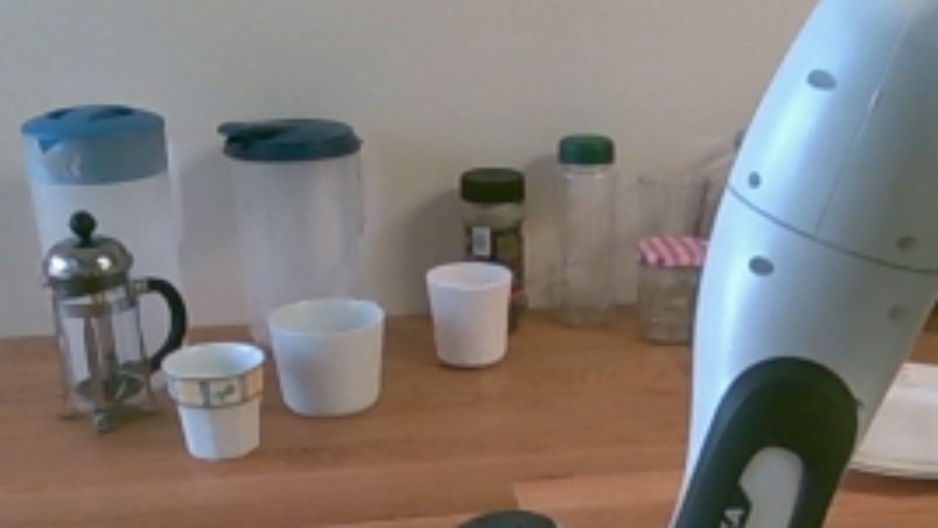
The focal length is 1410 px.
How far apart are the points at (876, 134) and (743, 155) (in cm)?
6.9
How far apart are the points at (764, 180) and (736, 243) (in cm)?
3.2
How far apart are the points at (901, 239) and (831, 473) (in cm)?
10.5
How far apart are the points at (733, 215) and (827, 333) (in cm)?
7.2
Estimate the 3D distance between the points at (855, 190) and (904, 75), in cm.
5.0
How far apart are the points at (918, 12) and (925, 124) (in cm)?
4.6
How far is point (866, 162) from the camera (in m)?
0.592
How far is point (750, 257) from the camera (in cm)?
62.8
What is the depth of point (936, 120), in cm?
58.6
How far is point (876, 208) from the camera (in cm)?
59.7
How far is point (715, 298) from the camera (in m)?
0.644
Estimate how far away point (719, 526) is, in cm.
61.8
